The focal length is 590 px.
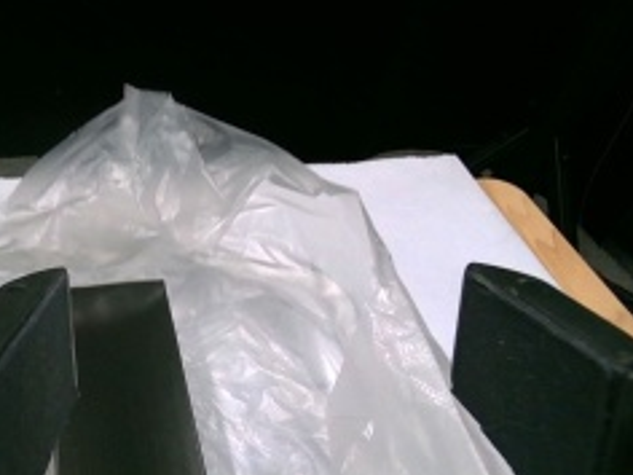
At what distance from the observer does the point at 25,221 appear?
0.211 m

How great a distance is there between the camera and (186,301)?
0.289 metres

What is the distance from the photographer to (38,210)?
0.216 meters

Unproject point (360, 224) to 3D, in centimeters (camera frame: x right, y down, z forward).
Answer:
(1.7, -0.5, 24.6)

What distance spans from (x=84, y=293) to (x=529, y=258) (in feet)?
0.946

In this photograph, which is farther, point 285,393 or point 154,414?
point 285,393

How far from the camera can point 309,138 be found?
122.9 cm

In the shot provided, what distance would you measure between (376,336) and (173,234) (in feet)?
0.330

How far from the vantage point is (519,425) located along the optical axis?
0.088 m

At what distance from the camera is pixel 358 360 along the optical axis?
0.699ft

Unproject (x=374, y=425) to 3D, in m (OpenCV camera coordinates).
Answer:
(0.019, 0.064, 0.201)

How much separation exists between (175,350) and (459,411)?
102 mm

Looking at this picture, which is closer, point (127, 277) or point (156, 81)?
point (127, 277)

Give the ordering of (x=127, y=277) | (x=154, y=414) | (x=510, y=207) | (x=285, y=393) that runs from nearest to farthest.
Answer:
(x=154, y=414) < (x=127, y=277) < (x=285, y=393) < (x=510, y=207)

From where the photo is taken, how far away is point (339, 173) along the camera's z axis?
1.419 ft

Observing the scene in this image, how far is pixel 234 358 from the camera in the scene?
281mm

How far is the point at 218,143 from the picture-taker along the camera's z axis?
27.2 centimetres

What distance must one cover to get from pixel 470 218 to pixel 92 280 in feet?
0.898

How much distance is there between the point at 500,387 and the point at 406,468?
0.364 ft

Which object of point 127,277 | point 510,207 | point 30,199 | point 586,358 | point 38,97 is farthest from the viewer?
point 38,97

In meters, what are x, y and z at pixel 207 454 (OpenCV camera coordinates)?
(-0.046, 0.093, 0.242)

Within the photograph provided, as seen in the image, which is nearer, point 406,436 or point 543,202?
point 406,436

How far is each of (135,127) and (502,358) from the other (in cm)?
21.2
